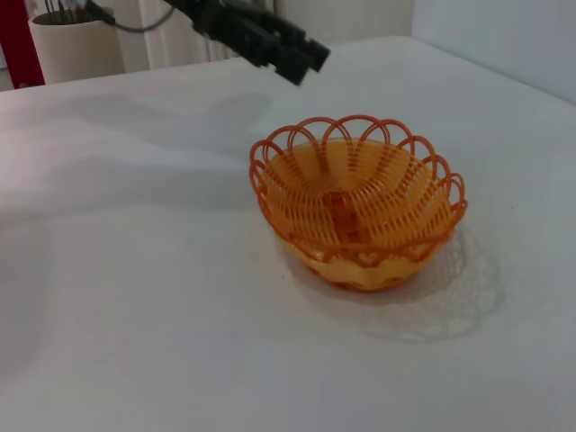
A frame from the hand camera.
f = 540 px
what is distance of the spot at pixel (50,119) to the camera 0.57 meters
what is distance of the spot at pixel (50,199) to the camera 0.42 meters
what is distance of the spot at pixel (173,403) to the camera 0.25 meters
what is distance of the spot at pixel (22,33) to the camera 2.23 meters
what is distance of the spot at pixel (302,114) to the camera 0.55 meters
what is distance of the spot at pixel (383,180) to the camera 0.39 meters
